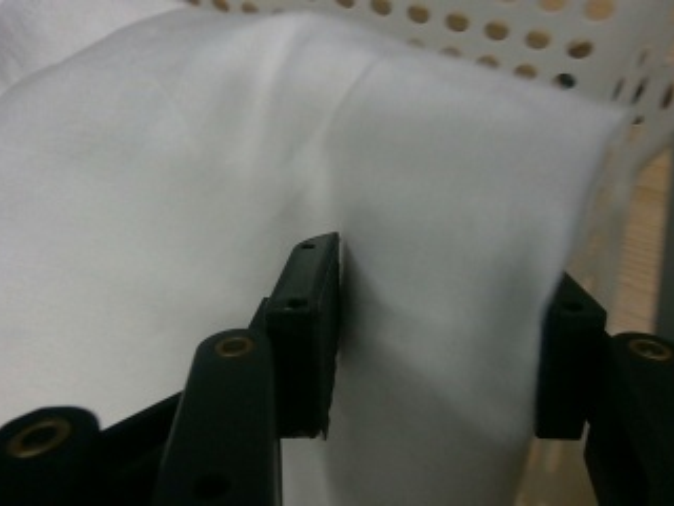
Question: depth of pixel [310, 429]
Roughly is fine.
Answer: 0.08 m or so.

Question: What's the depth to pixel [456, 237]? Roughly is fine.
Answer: That's 0.10 m.

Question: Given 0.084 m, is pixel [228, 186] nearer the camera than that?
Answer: No

